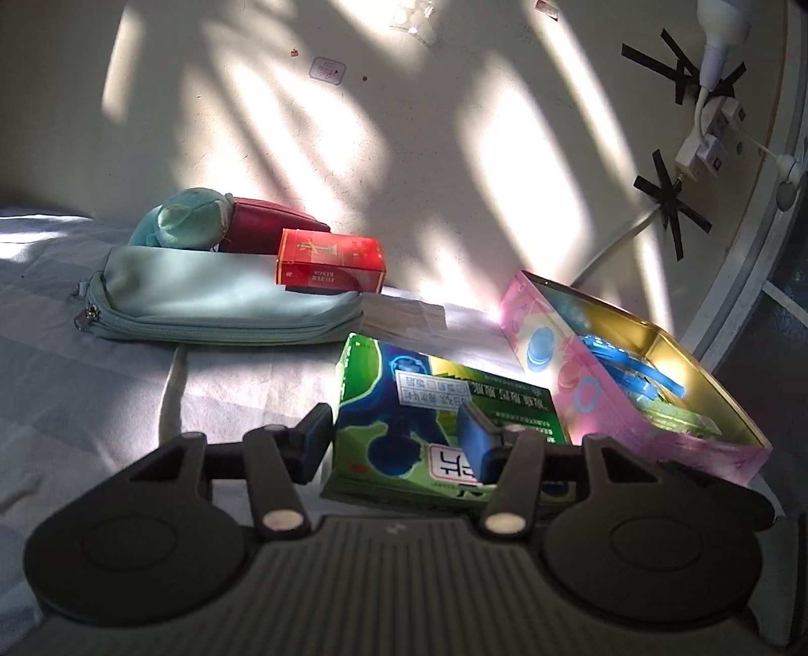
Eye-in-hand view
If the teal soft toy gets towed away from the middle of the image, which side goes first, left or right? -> Left.
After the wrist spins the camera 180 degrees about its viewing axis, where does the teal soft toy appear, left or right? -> Right.
